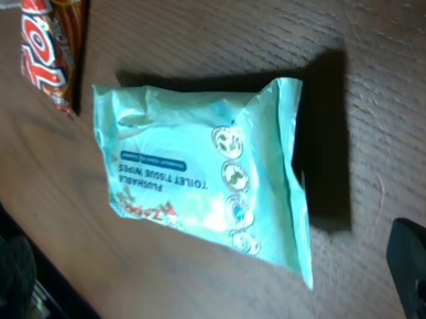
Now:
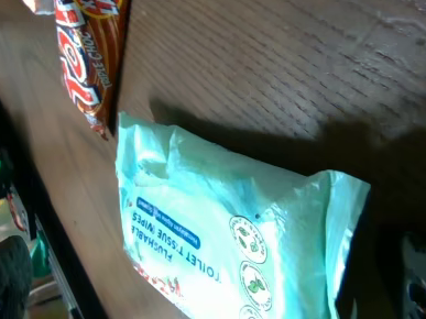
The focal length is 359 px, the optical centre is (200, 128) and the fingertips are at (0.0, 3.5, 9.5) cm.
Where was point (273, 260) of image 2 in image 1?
[247, 151]
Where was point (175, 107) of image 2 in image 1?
[141, 73]
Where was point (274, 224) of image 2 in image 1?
[245, 123]
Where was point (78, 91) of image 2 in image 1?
[44, 75]
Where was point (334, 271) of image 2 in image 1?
[287, 144]
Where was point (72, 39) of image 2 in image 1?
[40, 25]
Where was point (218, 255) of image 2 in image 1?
[203, 168]
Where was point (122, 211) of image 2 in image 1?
[108, 167]
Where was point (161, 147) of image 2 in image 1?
[139, 103]
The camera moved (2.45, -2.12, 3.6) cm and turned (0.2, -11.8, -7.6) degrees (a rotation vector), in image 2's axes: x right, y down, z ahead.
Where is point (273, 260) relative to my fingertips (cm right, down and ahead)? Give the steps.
In image 1: (247, 151)
Lens distortion: small
With the camera's turn undone = (247, 151) rotated by (-0.2, 11.8, 7.6) degrees = (321, 165)
Parallax in y = 165 − 260 = -95 px
Pixels from centre = 165 − 128 = 37 px
Depth = (focal length × move down − pixels from centre × move ahead) / parallax = (359 × (-2.12) − 37 × 3.6) / (-95) = (-761.08 − 133.2) / (-95) = -894.28 / (-95) = 9.4 cm
Right of the camera = (x − centre x) × depth / focal length = (273 − 200) × 9.4 / 359 = 1.9 cm
Down from the camera = (y − centre y) × depth / focal length = (260 − 128) × 9.4 / 359 = 3.5 cm
From the fingertips = (right, down, depth) − fingertips = (1.9, 3.5, 9.4) − (0.0, 3.5, 9.5) = (1.9, 0.0, -0.1) cm
Between the fingers? yes
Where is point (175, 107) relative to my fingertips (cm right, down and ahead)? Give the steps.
In image 1: (141, 73)
Lens distortion: small
With the camera's turn undone = (141, 73) rotated by (-0.2, 11.8, 7.6) degrees = (223, 72)
Parallax in x = 223 − 175 = 48 px
Pixels from centre = 223 − 200 = 23 px
Depth = (focal length × move right − pixels from centre × move ahead) / parallax = (359 × 2.45 − 23 × 3.6) / 48 = (879.55 − 82.8) / 48 = 796.75 / 48 = 16.6 cm
Right of the camera = (x − centre x) × depth / focal length = (175 − 200) × 16.6 / 359 = -1.2 cm
Down from the camera = (y − centre y) × depth / focal length = (107 − 128) × 16.6 / 359 = -1.0 cm
From the fingertips = (right, down, depth) − fingertips = (-1.2, -1.0, 16.6) − (0.0, 3.5, 9.5) = (-1.2, -4.5, 7.1) cm
Between the fingers? no
